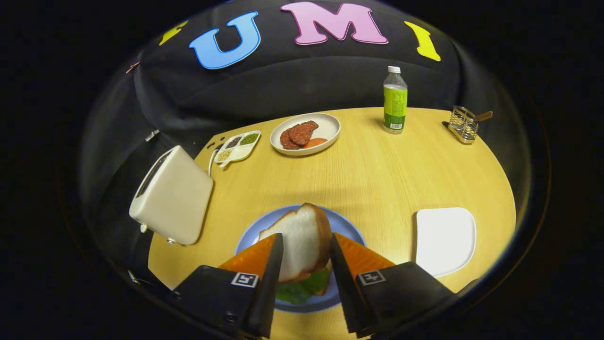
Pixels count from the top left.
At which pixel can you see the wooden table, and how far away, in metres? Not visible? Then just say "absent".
(377, 170), 0.30 m
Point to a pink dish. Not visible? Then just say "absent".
absent
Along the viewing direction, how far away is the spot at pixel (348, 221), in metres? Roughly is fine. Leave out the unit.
0.21
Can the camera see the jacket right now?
No.
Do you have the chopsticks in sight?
No.
